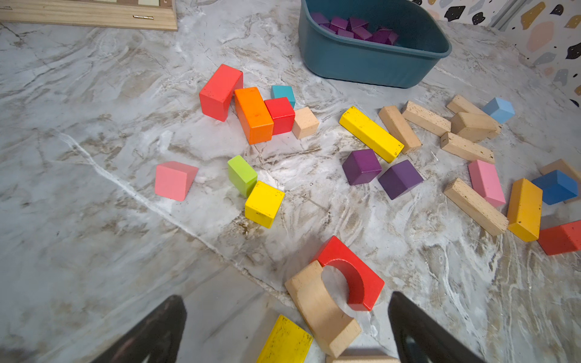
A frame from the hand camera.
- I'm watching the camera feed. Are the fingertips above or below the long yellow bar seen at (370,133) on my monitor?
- The fingertips appear below the long yellow bar seen at (370,133) in the picture.
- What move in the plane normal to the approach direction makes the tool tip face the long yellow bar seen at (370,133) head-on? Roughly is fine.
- Right by 11 centimeters, up by 3 centimeters.
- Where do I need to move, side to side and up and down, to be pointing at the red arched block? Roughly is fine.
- Left by 8 centimeters, up by 8 centimeters.
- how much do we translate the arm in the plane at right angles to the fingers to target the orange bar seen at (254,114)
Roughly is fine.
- Left by 4 centimeters, up by 5 centimeters.
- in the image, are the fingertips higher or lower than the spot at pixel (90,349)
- The fingertips are higher in the image.
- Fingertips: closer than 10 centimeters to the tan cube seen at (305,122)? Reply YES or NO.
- NO.
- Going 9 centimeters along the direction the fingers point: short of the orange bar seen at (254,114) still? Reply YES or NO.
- YES.
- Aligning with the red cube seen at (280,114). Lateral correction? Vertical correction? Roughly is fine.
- Left by 1 centimeter, up by 5 centimeters.
